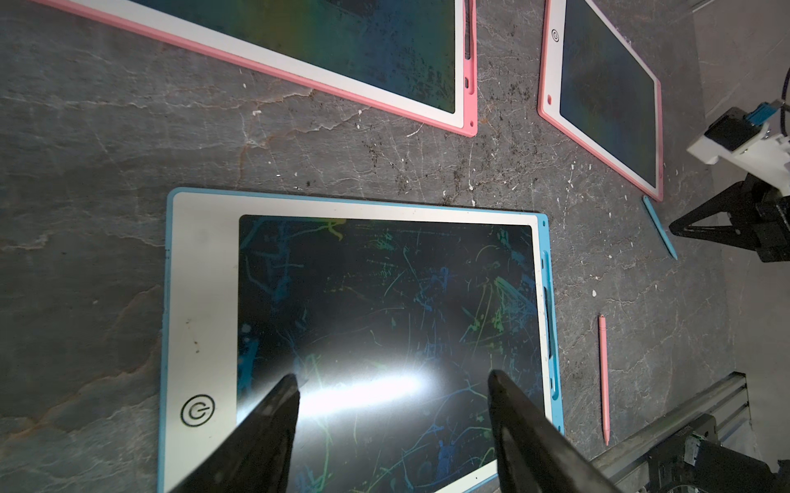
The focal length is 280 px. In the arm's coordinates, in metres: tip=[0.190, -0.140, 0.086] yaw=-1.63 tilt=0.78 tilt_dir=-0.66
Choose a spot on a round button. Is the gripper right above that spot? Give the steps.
Round button: pixel (198, 408)
Spot straight below the gripper: (331, 350)
Gap right in the image ≈ -0.061 m
Gap up in the image ≈ -0.017 m
Image right, in the arm's axes = (cos(yaw), sin(yaw)) = (cos(-1.63), sin(-1.63)) = (-0.059, -0.998)
Image up, in the arm's axes = (-sin(yaw), cos(yaw)) = (0.998, -0.059)
Move = gap right × image right + gap up × image up = -0.061 × (-0.059, -0.998) + (-0.017) × (0.998, -0.059) = (-0.013, 0.062) m
New position = tip + move = (0.190, -0.140) + (-0.013, 0.062) = (0.177, -0.078) m
Length of the move = √((-0.013)² + 0.062²) = 0.063 m
Lined up (within 0.02 m)? 0.063 ≥ 0.02, so no
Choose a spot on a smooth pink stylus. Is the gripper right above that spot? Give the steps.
Smooth pink stylus: pixel (602, 319)
Spot straight below the gripper: (331, 350)
Gap right in the image ≈ 0.292 m
Gap up in the image ≈ -0.001 m
Image right, in the arm's axes = (cos(yaw), sin(yaw)) = (cos(-1.63), sin(-1.63)) = (-0.059, -0.998)
Image up, in the arm's axes = (-sin(yaw), cos(yaw)) = (0.998, -0.059)
Move = gap right × image right + gap up × image up = 0.292 × (-0.059, -0.998) + (-0.001) × (0.998, -0.059) = (-0.018, -0.291) m
New position = tip + move = (0.190, -0.140) + (-0.018, -0.291) = (0.172, -0.431) m
Length of the move = √((-0.018)² + (-0.291)²) = 0.292 m
Lined up (within 0.02 m)? 0.292 ≥ 0.02, so no
